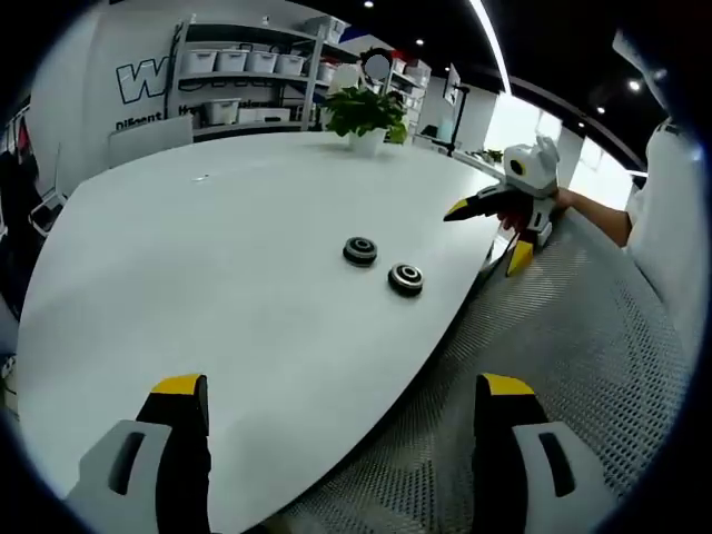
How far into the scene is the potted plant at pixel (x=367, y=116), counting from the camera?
0.757 m.

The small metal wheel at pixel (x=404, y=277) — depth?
0.272 m.

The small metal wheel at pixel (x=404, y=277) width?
0.041 m.

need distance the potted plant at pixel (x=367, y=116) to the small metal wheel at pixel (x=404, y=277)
0.769 m.

